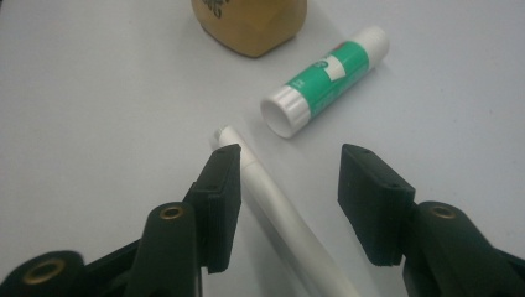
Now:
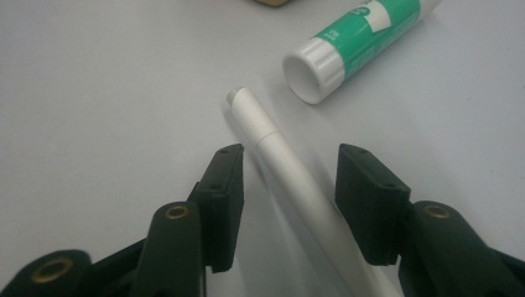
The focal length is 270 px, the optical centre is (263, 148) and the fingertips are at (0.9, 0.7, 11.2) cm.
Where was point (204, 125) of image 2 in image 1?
[195, 158]
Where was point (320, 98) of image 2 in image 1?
[291, 133]
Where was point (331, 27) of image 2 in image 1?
[297, 77]
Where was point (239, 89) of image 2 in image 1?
[225, 127]
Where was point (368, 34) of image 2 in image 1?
[327, 82]
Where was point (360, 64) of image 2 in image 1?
[323, 106]
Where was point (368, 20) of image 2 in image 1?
[327, 71]
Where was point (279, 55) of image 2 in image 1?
[257, 98]
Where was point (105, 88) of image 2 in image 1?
[108, 127]
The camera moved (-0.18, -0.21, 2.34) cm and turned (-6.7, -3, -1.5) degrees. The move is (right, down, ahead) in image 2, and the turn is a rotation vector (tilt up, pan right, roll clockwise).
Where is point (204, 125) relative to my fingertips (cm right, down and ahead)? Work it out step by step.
In image 1: (195, 158)
Lens distortion: small
Corrected for the turn = (195, 158) rotated by (6.7, 3, 1.5) degrees = (210, 125)
Disparity in x = 210 - 204 = 6 px, too small to triangulate
Depth by eye ~ 12.2 cm
Right of the camera = (x - centre x) * depth / focal length = (204 - 263) * 12.2 / 270 = -2.7 cm
Down from the camera = (y - centre y) * depth / focal length = (125 - 148) * 12.2 / 270 = -1.0 cm
From the fingertips = (right, down, depth) - fingertips = (-2.7, -1.0, 12.2) - (0.9, 0.7, 11.2) = (-3.6, -1.7, 1.0) cm
Between the fingers? maybe
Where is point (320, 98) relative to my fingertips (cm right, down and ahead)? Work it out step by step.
In image 1: (291, 133)
Lens distortion: small
Corrected for the turn = (291, 133) rotated by (6.7, 3, 1.5) degrees = (307, 102)
Disparity in x = 307 - 320 = -13 px
Pixels from centre = 307 - 263 = 44 px
Depth = (focal length * move right - pixels from centre * move ahead) / disparity = (270 * (-0.18) - 44 * 2.34) / (-13) = (-48.6 - 102.96) / (-13) = -151.56 / (-13) = 11.7 cm
Right of the camera = (x - centre x) * depth / focal length = (320 - 263) * 11.7 / 270 = 2.5 cm
Down from the camera = (y - centre y) * depth / focal length = (98 - 148) * 11.7 / 270 = -2.2 cm
From the fingertips = (right, down, depth) - fingertips = (2.5, -2.2, 11.7) - (0.9, 0.7, 11.2) = (1.6, -2.9, 0.5) cm
Between the fingers? no
